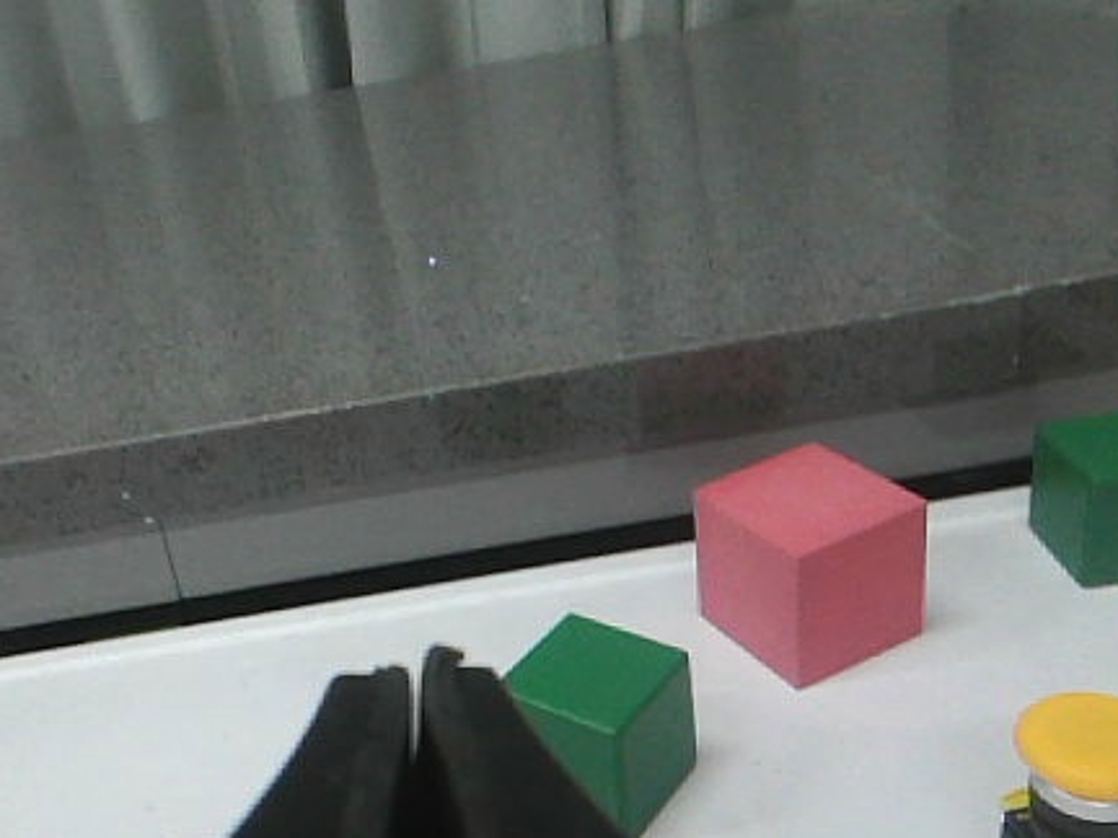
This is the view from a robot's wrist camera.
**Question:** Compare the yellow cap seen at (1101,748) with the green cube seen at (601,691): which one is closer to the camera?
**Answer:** yellow cap

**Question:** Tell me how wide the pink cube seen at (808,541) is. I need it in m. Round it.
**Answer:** 0.08

